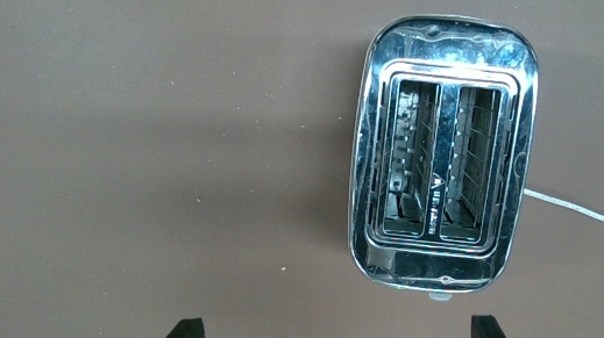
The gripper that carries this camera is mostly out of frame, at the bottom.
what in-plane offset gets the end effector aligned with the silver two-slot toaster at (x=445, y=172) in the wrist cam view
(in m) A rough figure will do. right 0.08 m and up 0.02 m
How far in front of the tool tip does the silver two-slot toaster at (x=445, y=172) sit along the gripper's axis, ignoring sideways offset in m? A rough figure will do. 0.24 m
